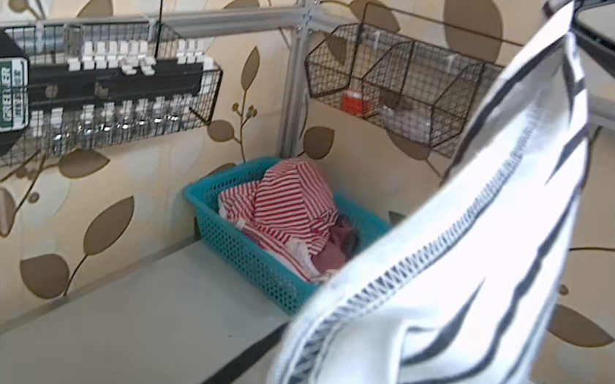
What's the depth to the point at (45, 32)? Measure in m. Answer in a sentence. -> The point at (45, 32) has a depth from the camera of 0.591 meters.
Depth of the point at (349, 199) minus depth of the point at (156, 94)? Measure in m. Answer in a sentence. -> Relative to the point at (156, 94), the point at (349, 199) is further back by 0.480 meters.
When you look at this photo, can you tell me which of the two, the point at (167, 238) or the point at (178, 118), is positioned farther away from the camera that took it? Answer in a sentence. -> Measured from the camera, the farther of the point at (167, 238) and the point at (178, 118) is the point at (167, 238).
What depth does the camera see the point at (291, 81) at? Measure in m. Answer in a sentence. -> The camera sees the point at (291, 81) at a depth of 1.041 meters.
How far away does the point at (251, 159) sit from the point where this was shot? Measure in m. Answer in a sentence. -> The point at (251, 159) lies at roughly 1.057 meters from the camera.
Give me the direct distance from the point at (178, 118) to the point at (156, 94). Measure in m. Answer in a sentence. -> The distance from the point at (178, 118) to the point at (156, 94) is 0.056 meters.
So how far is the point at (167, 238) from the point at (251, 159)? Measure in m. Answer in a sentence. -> The point at (167, 238) and the point at (251, 159) sit about 0.240 meters from each other.
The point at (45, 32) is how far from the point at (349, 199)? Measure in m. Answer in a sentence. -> The vector from the point at (349, 199) to the point at (45, 32) has a length of 0.668 meters.
